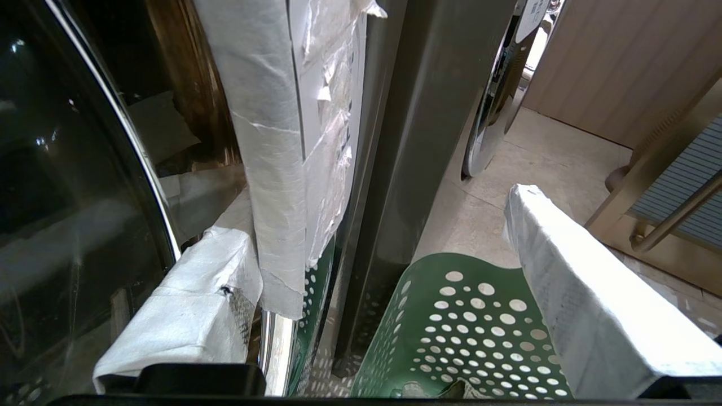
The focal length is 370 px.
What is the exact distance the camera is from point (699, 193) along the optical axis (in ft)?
2.53

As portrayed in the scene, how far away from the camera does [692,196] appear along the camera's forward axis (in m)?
0.78
